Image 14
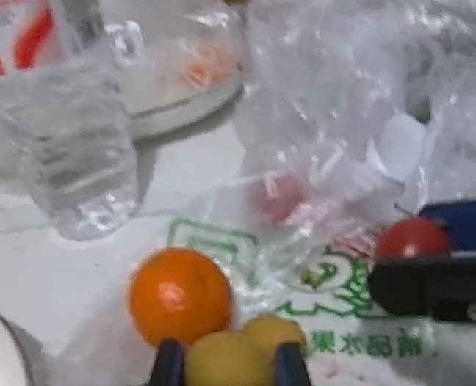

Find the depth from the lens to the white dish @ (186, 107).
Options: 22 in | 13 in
13 in
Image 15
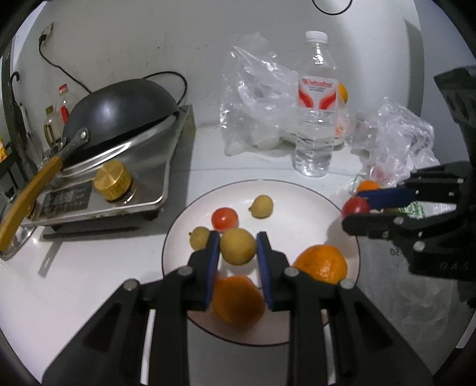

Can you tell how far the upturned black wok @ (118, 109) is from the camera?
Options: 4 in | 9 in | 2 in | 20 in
9 in
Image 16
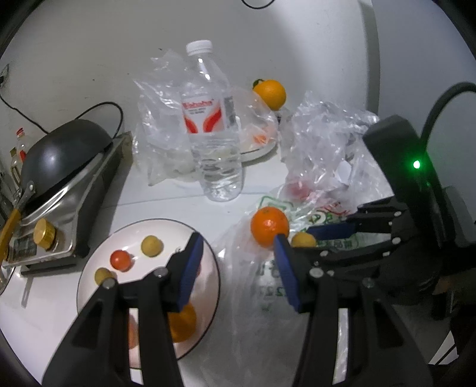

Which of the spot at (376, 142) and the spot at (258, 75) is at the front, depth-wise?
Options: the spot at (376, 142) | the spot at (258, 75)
the spot at (376, 142)
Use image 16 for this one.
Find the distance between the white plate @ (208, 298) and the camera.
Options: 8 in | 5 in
5 in
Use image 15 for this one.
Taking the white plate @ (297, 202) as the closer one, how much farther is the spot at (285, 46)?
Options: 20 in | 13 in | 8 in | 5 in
8 in
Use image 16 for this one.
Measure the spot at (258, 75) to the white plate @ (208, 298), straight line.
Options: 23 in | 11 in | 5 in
23 in
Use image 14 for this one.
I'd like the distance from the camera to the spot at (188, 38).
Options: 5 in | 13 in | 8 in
13 in
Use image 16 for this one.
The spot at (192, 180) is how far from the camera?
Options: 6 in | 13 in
13 in
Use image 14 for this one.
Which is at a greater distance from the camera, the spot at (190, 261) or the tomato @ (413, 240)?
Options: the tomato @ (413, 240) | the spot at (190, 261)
the spot at (190, 261)
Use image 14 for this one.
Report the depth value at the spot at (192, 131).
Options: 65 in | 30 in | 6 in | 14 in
14 in
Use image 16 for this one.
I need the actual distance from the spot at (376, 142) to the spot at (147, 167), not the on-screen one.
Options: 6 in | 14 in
14 in
